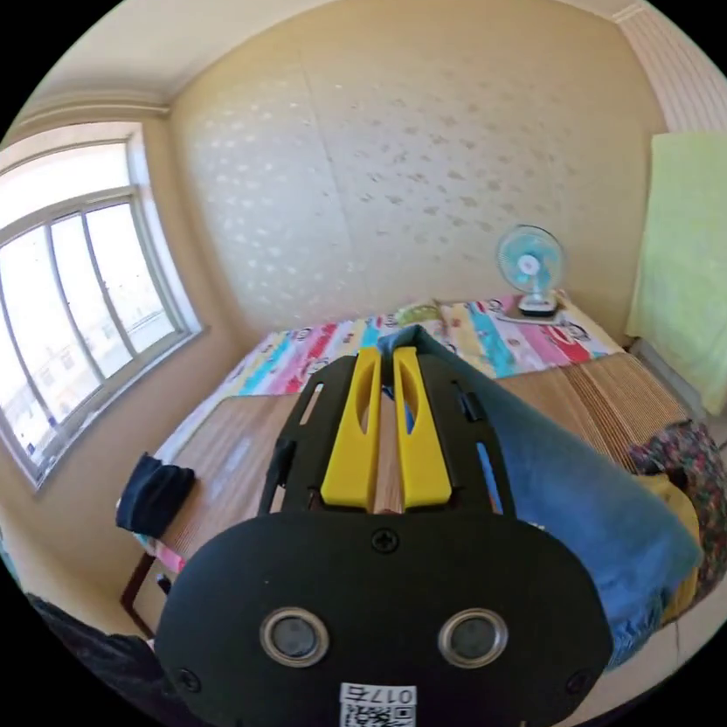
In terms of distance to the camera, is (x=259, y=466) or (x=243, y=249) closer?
(x=259, y=466)

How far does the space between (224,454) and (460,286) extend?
156.5 cm

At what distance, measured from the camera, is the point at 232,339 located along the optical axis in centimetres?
197.4

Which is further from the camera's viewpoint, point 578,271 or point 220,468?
point 578,271

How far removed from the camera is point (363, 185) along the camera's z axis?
1224mm

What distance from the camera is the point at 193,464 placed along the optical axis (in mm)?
889

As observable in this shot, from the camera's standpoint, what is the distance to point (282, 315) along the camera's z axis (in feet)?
5.968

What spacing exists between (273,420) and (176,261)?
1550mm

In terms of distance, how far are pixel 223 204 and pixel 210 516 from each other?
1.926m

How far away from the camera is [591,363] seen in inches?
27.84

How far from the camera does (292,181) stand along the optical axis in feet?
4.183

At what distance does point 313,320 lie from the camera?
1.780m

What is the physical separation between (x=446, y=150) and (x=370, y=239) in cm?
71.6

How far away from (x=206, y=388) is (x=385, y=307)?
1502 millimetres

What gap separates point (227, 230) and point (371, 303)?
1251 millimetres

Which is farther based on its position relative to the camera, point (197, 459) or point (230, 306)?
point (230, 306)

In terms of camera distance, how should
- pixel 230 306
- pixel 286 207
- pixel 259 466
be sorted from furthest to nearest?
pixel 230 306, pixel 286 207, pixel 259 466

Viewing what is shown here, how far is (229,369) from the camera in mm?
1916

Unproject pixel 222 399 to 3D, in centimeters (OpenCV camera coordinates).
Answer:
(-81.5, 21.3, 128.1)

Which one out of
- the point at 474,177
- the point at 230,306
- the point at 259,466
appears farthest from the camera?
the point at 230,306

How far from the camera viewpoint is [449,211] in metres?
1.199

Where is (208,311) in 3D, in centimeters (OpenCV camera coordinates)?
(-128.3, -40.9, 176.7)

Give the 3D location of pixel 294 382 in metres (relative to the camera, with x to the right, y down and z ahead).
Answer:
(-0.358, 0.098, 1.231)
